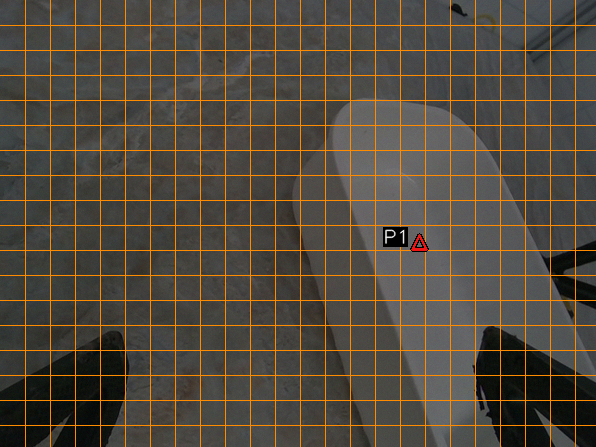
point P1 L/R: Right
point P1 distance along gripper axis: 185 millimeters
